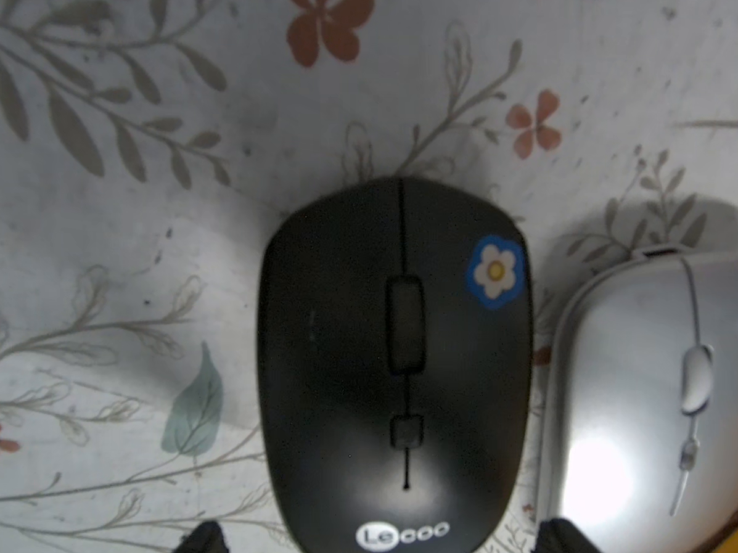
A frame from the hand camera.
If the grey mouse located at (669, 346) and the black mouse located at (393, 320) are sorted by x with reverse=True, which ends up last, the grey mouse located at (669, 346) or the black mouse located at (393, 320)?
The black mouse.
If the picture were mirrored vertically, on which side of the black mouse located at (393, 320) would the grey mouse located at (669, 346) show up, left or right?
Right.
